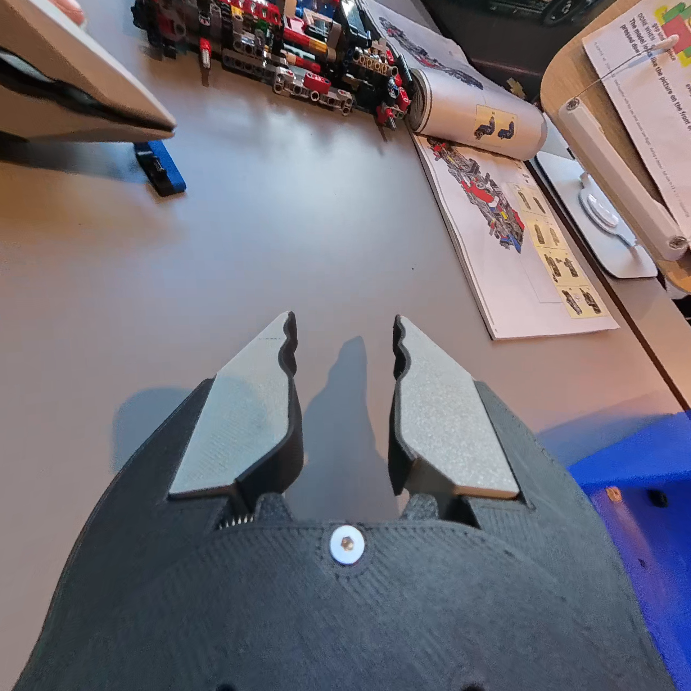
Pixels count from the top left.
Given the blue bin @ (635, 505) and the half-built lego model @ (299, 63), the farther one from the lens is the half-built lego model.
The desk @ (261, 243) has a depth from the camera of 19.0 centimeters.
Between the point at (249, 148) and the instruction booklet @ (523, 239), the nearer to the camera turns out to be the point at (249, 148).
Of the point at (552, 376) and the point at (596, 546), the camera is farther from the point at (552, 376).
